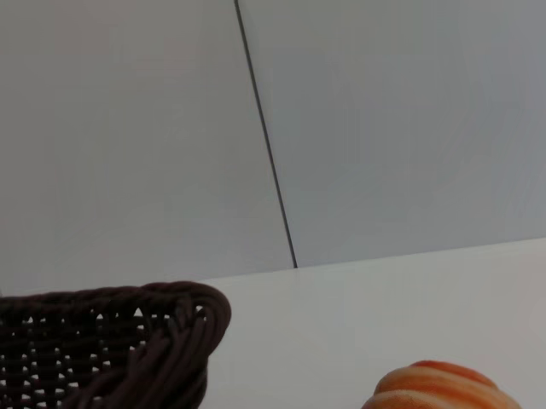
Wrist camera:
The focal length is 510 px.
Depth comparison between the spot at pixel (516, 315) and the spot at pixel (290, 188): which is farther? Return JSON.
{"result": "spot at pixel (290, 188)"}
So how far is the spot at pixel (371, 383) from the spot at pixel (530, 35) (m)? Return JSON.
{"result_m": 0.407}
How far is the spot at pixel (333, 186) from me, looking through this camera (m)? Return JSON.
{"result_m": 0.641}
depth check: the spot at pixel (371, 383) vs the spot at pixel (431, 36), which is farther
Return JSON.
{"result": "spot at pixel (431, 36)"}
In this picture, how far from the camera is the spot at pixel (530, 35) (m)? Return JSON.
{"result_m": 0.565}
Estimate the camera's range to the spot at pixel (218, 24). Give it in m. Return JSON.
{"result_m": 0.585}
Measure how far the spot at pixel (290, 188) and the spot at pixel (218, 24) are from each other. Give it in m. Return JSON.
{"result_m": 0.210}
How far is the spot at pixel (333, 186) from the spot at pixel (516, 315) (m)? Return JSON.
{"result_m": 0.249}
